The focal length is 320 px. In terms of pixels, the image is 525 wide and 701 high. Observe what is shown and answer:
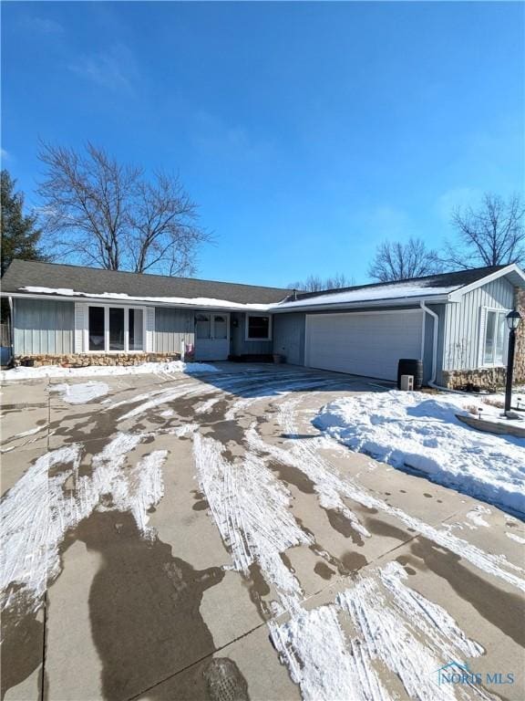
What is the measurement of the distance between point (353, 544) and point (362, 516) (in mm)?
418

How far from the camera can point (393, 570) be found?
2.13 meters

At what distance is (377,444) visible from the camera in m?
4.25

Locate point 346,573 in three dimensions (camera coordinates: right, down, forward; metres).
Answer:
(0.55, 1.46, 2.10)

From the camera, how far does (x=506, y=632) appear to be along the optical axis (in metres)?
1.70

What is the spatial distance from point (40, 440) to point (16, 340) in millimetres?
7791

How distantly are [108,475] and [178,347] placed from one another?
9833 millimetres

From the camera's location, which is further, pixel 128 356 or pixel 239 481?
pixel 128 356

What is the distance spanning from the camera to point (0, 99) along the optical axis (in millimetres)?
10438

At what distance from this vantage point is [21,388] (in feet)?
25.3

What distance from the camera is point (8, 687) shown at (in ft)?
4.58

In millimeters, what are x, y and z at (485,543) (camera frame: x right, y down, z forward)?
(1706, 1476, 2459)

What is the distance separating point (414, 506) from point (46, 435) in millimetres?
4719

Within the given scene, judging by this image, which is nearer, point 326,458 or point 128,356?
point 326,458

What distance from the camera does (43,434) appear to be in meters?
4.57

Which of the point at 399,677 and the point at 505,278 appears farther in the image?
the point at 505,278

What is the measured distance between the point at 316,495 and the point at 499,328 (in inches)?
398

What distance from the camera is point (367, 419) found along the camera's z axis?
5277 millimetres

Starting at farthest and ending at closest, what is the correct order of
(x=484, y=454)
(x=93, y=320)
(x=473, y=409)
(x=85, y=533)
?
(x=93, y=320) → (x=473, y=409) → (x=484, y=454) → (x=85, y=533)

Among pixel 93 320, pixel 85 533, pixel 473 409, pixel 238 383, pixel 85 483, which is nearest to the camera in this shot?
pixel 85 533

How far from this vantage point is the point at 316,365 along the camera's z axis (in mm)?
12633

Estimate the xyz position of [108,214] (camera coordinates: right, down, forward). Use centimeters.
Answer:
(-1043, -919, 2181)

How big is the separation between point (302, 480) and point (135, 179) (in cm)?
2455
